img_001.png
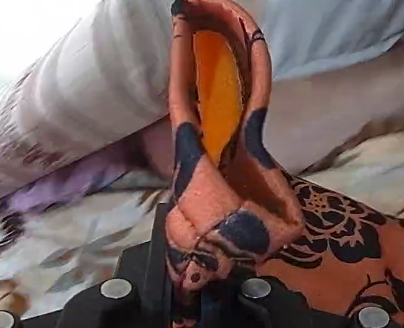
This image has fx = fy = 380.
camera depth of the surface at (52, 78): 42 centimetres
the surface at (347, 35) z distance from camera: 40 centimetres
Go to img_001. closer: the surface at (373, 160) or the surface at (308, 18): the surface at (308, 18)
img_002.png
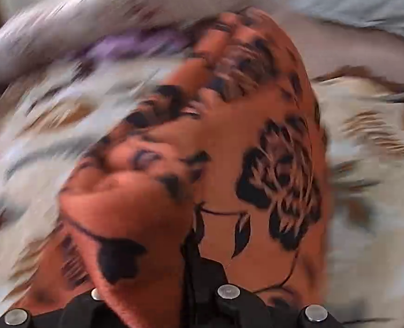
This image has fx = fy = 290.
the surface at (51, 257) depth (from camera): 25 centimetres
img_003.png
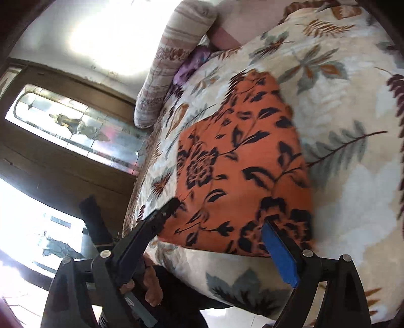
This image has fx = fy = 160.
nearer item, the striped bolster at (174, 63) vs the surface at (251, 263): the surface at (251, 263)
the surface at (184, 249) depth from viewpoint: 27 centimetres
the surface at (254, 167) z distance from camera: 16 centimetres
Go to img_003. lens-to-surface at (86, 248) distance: 74 centimetres
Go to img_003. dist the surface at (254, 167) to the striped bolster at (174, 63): 56 centimetres
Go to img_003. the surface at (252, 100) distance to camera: 20 centimetres
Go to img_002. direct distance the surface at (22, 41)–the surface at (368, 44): 80 centimetres
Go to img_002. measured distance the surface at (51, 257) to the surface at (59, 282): 4 centimetres
